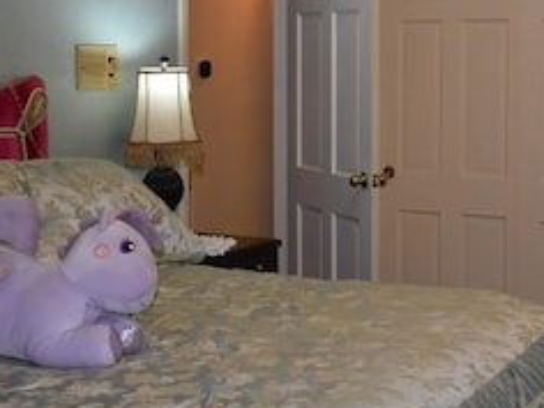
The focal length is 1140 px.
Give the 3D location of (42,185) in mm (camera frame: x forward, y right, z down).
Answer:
(3064, -596, -52)

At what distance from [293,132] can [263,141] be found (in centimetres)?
109

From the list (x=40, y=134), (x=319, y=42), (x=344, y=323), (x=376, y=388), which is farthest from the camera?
(x=319, y=42)

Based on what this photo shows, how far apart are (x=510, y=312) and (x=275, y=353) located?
0.67 m

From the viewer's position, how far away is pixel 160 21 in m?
4.31

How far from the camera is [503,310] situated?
2755 millimetres

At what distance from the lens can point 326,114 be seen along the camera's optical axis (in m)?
4.70

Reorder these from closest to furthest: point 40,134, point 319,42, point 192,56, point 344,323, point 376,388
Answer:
point 376,388 < point 344,323 < point 40,134 < point 319,42 < point 192,56

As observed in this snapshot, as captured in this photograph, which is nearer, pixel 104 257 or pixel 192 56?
pixel 104 257

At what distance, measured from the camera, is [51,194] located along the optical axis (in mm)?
3048

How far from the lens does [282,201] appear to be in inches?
202

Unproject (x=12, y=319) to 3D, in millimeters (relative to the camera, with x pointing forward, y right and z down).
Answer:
(2413, -523, 230)

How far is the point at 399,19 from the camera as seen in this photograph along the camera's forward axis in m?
5.04

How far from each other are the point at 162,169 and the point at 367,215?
2.87 ft

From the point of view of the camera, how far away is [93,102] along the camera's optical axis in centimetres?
402

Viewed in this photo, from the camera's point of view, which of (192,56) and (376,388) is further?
(192,56)

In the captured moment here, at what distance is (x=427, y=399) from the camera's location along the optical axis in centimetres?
217

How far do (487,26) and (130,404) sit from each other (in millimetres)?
3190

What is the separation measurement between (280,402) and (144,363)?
1.26 feet

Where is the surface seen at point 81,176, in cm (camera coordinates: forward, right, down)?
(319, -52, -8)

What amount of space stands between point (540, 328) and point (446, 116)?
239cm

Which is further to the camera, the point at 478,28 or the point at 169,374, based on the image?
the point at 478,28

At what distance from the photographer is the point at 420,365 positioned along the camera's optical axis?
7.57 feet
